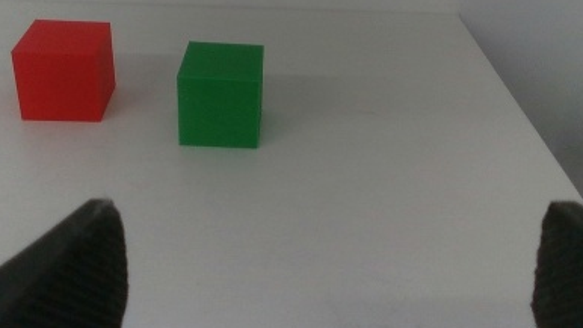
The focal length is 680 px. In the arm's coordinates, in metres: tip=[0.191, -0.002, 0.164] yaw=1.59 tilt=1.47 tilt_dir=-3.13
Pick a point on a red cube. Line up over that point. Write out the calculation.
Red cube: pixel (64, 70)
Where the gripper would land: below the image
Offset right in the image ≈ -0.149 m
Offset up in the image ≈ 0.299 m
Image right, in the arm's axes = (cos(yaw), sin(yaw)) = (cos(1.59), sin(1.59)) = (-0.019, 1.000)
Image up, in the arm's axes = (-sin(yaw), cos(yaw)) = (-1.000, -0.019)
Move = offset right × image right + offset up × image up = -0.149 × (-0.019, 1.000) + 0.299 × (-1.000, -0.019) = (-0.296, -0.155) m
Goal = tip + move = (0.191, -0.002) + (-0.296, -0.155) = (-0.105, -0.157) m
Length of the move = √((-0.296)² + (-0.155)²) = 0.334 m
Lined up to begin with (within 0.02 m)? 0.334 ≥ 0.02, so no
